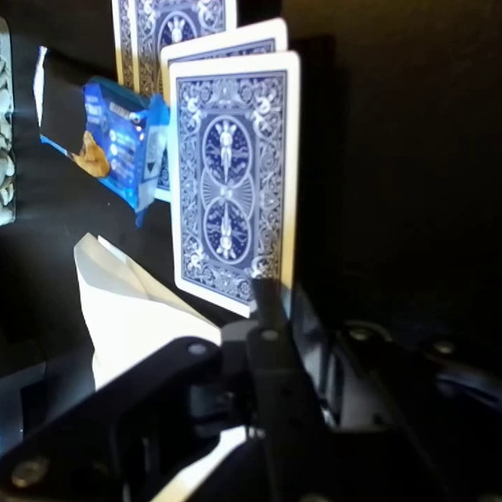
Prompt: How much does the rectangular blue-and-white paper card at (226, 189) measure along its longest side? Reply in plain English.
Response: In the real world, the longest dimension of the rectangular blue-and-white paper card at (226, 189) is about 0.094 metres.

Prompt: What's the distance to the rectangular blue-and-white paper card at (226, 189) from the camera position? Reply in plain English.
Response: The distance between the lens and the rectangular blue-and-white paper card at (226, 189) is 0.190 metres.

